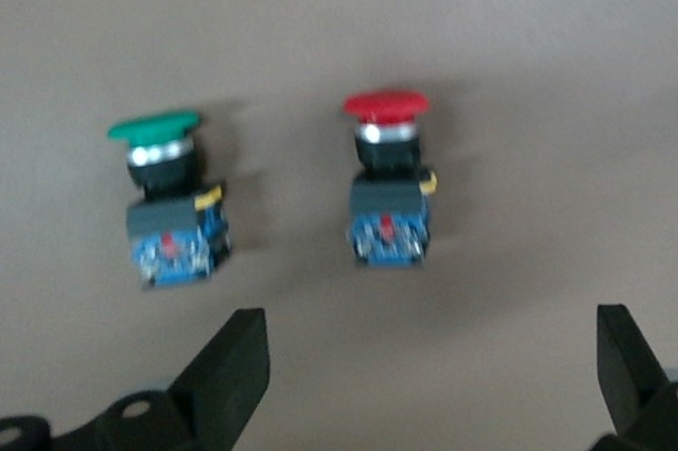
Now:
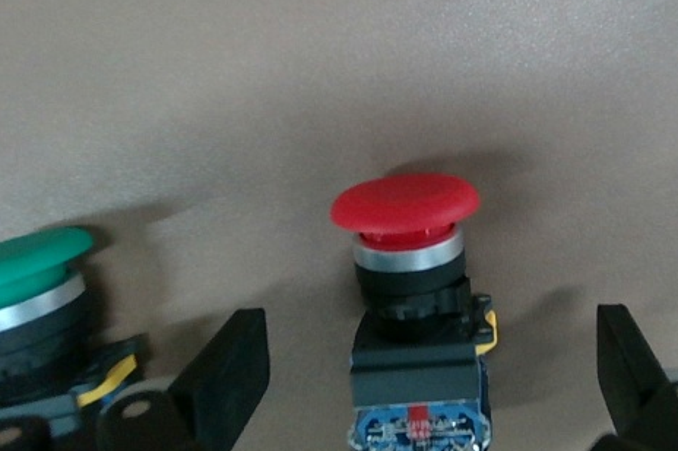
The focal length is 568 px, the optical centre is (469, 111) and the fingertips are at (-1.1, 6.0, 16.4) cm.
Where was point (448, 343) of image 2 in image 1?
[405, 182]
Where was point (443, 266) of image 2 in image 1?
[405, 141]
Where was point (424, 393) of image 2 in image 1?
[390, 210]
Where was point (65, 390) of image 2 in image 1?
[187, 194]
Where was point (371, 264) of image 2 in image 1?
[364, 136]
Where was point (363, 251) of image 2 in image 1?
[359, 129]
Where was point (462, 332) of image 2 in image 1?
[413, 176]
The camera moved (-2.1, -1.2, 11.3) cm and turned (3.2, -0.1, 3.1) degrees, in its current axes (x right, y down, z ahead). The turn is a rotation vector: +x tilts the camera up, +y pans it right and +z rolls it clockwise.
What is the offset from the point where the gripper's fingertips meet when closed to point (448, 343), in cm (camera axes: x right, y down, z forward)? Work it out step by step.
Same point in image 1: (405, 182)
Lens distortion: small
With the camera's turn undone = (405, 182) rotated by (-3.2, 0.1, -3.1) degrees = (410, 218)
Parallax in y = 218 − 343 = -125 px
Pixels from centre = 218 − 111 = 107 px
Depth = (focal length × move down − pixels from centre × move ahead) ÷ parallax = (568 × (-1.2) − 107 × 11.3) ÷ (-125) = (-681.6 − 1209.1) ÷ (-125) = -1890.7 ÷ (-125) = 15.1 cm
Right of the camera = (x − centre x) × depth ÷ focal length = (448 − 469) × 15.1 ÷ 568 = -0.6 cm
Down from the camera = (y − centre y) × depth ÷ focal length = (343 − 111) × 15.1 ÷ 568 = 6.2 cm
Offset = (right, down, depth) − fingertips = (-0.6, 6.2, 15.1) − (-1.1, 6.0, 16.4) = (0.5, 0.2, -1.3) cm
Between the fingers? yes
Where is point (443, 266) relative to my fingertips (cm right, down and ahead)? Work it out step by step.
Same point in image 1: (405, 141)
Lens distortion: small
With the camera's turn undone = (405, 141) rotated by (-3.2, 0.1, -3.1) degrees = (408, 176)
Parallax in y = 176 − 266 = -90 px
Pixels from centre = 176 − 111 = 65 px
Depth = (focal length × move down − pixels from centre × move ahead) ÷ parallax = (568 × (-1.2) − 65 × 11.3) ÷ (-90) = (-681.6 − 734.5) ÷ (-90) = -1416.1 ÷ (-90) = 15.7 cm
Right of the camera = (x − centre x) × depth ÷ focal length = (443 − 469) × 15.7 ÷ 568 = -0.7 cm
Down from the camera = (y − centre y) × depth ÷ focal length = (266 − 111) × 15.7 ÷ 568 = 4.3 cm
Offset = (right, down, depth) − fingertips = (-0.7, 4.3, 15.7) − (-1.1, 6.0, 16.4) = (0.4, -1.7, -0.7) cm
Between the fingers? maybe
